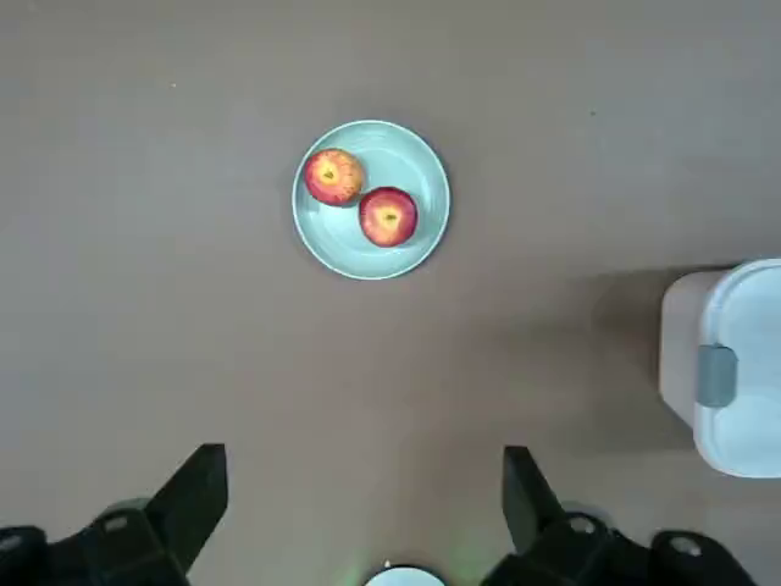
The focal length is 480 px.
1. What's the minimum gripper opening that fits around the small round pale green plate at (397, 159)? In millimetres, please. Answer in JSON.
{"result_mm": 202}
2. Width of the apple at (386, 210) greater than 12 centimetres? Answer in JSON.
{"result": false}
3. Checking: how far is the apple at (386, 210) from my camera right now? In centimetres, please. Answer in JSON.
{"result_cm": 56.2}
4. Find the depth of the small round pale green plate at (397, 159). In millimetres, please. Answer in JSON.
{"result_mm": 604}
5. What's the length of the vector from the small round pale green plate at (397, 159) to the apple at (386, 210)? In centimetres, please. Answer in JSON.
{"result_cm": 8.6}
